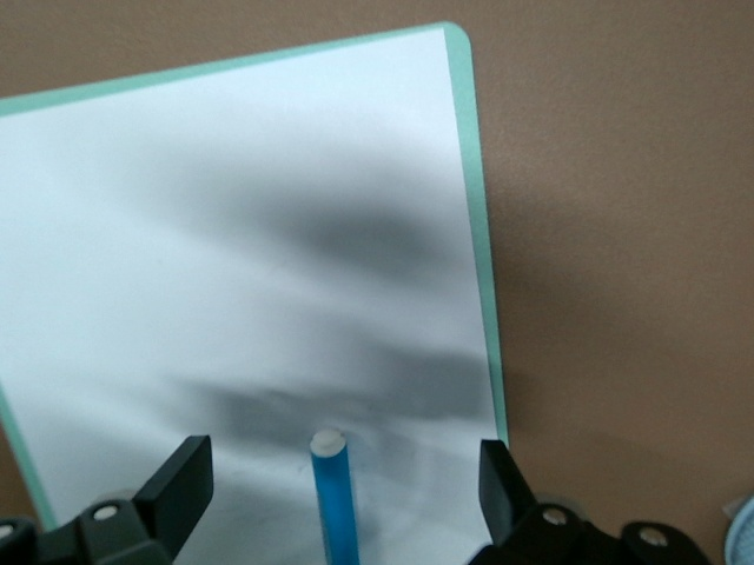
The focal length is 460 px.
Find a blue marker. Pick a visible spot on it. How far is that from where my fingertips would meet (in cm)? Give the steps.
Where the fingertips would meet: pixel (349, 450), depth ≈ 16.4 cm
Blue marker: pixel (333, 494), depth ≈ 19.0 cm
Ahead = object depth - fingertip depth = 19.0 - 16.4 = 2.6 cm
Right of the fingertips ≈ -0.8 cm
Down from the fingertips ≈ 2.9 cm
Straight-line distance = √(ahead² + right² + down²) = √(2.6² + (-0.8)² + 2.9²) = 4.0 cm
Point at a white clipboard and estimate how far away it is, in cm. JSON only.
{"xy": [236, 237], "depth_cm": 17.9}
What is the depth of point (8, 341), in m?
0.19
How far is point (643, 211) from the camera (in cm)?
17.6
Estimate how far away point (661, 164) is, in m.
0.17
